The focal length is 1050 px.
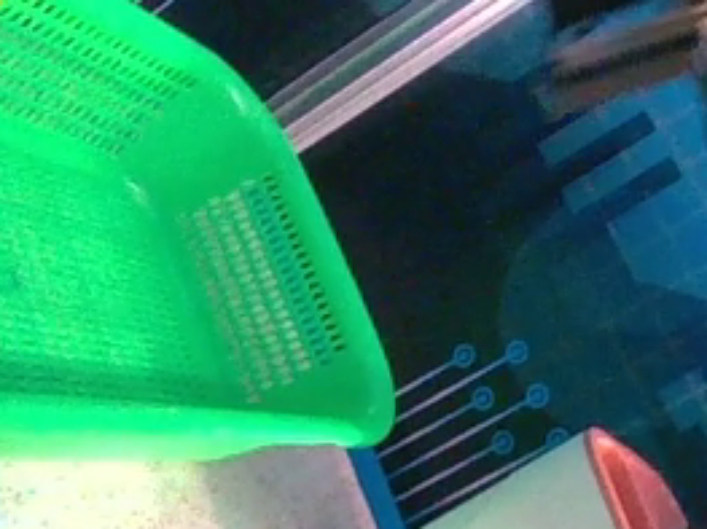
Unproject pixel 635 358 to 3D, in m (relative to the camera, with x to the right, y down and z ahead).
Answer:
(0.202, 0.067, 0.729)

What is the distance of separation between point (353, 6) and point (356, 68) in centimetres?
5.3

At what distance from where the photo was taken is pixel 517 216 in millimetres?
799

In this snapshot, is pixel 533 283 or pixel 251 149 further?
pixel 533 283

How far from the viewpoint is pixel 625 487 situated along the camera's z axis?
529mm

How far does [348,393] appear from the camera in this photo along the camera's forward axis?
0.614 meters

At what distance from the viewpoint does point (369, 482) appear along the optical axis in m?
0.783

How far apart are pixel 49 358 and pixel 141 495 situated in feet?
0.269

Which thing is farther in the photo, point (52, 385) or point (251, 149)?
point (251, 149)

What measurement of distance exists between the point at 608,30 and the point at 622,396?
56.6cm

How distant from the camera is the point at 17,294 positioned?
545 mm

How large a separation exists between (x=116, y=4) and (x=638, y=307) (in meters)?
0.401

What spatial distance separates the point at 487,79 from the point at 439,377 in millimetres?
241

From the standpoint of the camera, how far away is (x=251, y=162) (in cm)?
68.5

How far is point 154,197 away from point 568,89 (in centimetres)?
52.0

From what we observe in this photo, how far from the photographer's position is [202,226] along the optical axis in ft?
2.282

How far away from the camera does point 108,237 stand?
0.638 metres

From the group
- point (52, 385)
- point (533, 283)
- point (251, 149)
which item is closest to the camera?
point (52, 385)

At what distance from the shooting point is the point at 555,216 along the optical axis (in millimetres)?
783

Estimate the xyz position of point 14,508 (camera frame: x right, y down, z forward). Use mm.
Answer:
(-144, 106, 475)

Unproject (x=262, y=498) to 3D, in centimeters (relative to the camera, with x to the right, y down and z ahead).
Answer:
(-5.2, 13.9, 63.5)

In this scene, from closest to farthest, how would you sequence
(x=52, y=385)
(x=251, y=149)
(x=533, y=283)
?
(x=52, y=385) → (x=251, y=149) → (x=533, y=283)
